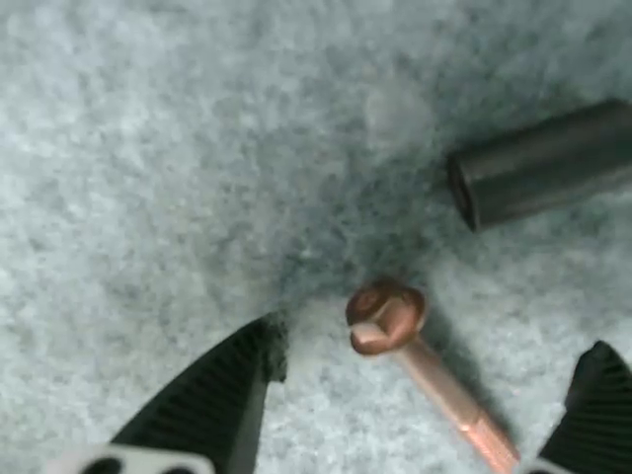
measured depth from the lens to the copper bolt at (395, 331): 98 mm.
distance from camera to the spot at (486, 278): 105 mm.
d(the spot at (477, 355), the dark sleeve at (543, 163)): 53 mm.
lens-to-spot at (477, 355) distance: 114 mm.
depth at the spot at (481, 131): 92 mm.
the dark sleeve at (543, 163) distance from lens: 86 mm.
